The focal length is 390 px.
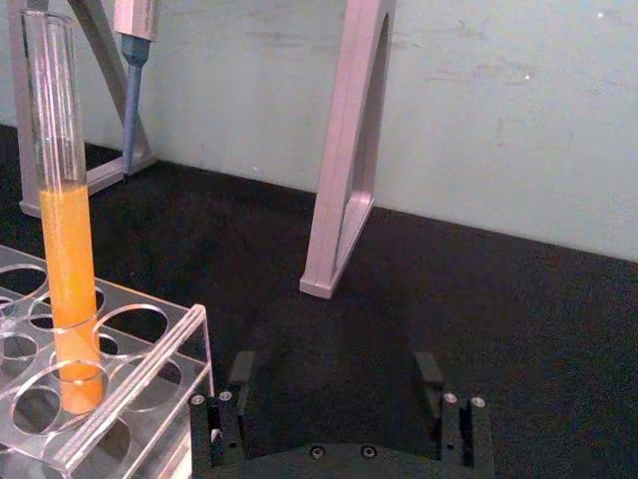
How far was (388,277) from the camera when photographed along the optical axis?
12.99 inches

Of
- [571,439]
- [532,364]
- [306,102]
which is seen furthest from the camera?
[306,102]

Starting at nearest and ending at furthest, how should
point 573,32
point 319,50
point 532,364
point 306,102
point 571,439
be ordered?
point 571,439, point 532,364, point 573,32, point 319,50, point 306,102

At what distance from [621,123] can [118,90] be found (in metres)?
0.489

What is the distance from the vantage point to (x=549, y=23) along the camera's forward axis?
32.3 cm

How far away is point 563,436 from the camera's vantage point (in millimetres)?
219

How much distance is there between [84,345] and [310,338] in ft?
0.467

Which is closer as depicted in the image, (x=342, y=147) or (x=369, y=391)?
(x=369, y=391)

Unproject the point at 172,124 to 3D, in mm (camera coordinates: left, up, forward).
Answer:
(175, 141, 477)

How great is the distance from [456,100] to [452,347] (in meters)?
0.234

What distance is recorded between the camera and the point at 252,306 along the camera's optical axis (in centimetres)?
28.8

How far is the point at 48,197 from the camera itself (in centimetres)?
15.9

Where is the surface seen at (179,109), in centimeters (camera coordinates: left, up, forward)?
(16.3, 15.5, 46.5)

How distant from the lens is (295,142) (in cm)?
44.2

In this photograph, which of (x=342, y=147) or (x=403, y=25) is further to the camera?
(x=403, y=25)

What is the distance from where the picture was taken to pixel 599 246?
39.6cm

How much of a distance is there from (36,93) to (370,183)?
31.0 cm

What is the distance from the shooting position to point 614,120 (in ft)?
1.121

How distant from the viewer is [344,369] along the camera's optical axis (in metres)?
0.247

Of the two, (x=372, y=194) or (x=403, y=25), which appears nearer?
(x=403, y=25)

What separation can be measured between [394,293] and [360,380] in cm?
9.1

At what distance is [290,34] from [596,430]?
1.317ft

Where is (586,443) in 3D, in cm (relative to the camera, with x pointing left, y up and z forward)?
(-15.0, -11.3, 21.7)
